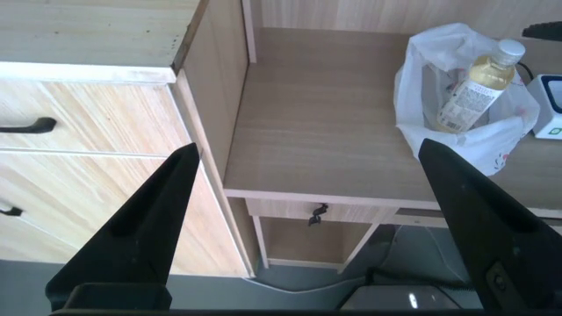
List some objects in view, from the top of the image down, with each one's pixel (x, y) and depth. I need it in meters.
1. white plastic bag: [435, 59]; 0.622 m
2. clear plastic bottle: [489, 76]; 0.454 m
3. wooden drawer cabinet: [130, 118]; 0.335 m
4. wooden drawer cabinet: [299, 210]; 0.578 m

